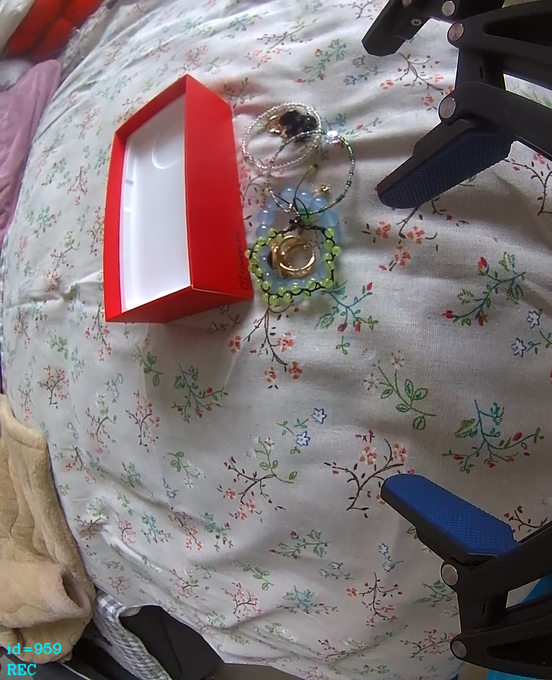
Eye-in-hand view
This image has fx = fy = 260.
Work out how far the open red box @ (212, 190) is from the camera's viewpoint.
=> 0.18 metres
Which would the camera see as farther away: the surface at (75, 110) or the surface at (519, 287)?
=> The surface at (75, 110)
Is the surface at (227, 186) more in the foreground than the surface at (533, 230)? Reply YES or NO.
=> NO
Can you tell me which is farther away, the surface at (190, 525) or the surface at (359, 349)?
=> The surface at (190, 525)
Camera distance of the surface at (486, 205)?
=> 0.13 metres
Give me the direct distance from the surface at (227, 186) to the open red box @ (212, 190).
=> 0.02 metres
